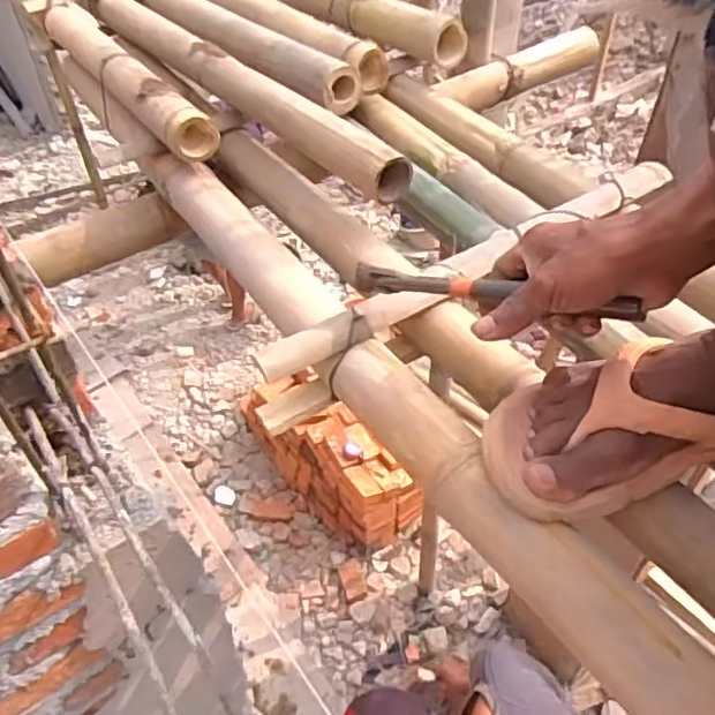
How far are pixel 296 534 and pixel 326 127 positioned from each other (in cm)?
216.9

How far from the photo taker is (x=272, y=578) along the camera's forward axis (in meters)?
2.479

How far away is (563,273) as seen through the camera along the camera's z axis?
16.77 inches

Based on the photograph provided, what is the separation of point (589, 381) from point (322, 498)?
206.5 cm

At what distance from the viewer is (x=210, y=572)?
7.807ft

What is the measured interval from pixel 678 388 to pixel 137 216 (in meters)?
0.632

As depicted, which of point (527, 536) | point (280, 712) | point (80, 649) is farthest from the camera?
point (280, 712)

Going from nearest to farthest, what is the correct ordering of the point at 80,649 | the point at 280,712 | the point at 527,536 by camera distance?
the point at 527,536 < the point at 80,649 < the point at 280,712

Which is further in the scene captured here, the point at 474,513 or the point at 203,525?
the point at 203,525

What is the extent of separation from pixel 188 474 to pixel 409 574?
0.968m

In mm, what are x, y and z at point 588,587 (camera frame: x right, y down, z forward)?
(147, 146, 430)

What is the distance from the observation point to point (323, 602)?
2447mm

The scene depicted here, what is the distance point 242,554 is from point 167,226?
6.138 ft

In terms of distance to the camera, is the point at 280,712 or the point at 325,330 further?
the point at 280,712

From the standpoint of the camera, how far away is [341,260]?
67.5 centimetres

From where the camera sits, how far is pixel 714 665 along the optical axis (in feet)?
1.281

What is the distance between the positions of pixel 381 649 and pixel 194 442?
1.138 meters

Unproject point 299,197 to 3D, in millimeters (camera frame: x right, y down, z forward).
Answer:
(-62, -170, 720)

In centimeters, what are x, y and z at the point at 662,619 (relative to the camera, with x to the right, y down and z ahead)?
(18.6, 16.0, 41.3)

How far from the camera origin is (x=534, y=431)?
483mm

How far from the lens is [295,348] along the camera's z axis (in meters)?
0.547

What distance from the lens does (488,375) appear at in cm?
56.7

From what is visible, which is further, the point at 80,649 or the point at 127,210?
the point at 127,210
